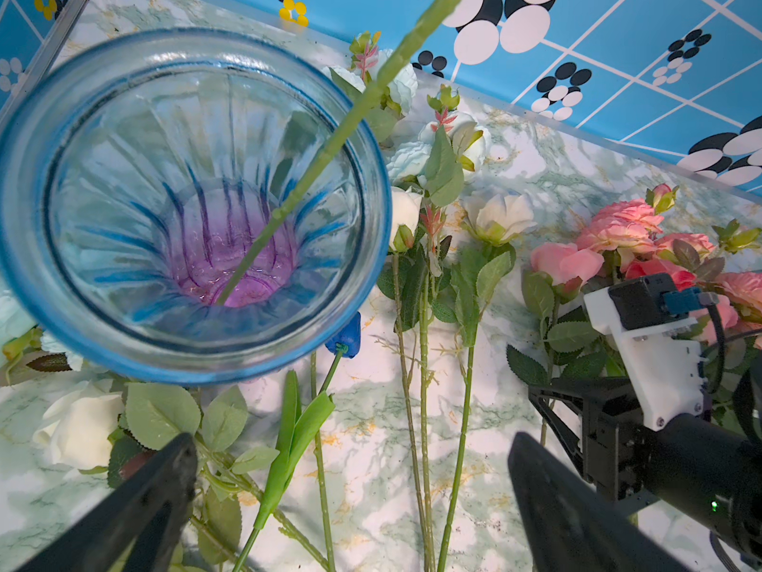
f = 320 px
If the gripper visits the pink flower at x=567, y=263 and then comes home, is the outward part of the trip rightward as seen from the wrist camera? yes
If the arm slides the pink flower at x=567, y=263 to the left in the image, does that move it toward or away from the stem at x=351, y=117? toward
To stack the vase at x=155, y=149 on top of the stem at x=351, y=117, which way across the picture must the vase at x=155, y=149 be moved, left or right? right
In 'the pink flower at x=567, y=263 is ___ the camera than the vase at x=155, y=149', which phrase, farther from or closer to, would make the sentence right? farther from
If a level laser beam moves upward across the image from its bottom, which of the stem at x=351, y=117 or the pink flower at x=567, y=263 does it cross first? the pink flower
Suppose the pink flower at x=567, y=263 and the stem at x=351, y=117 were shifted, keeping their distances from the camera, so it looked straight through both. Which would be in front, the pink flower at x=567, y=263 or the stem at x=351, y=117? the stem
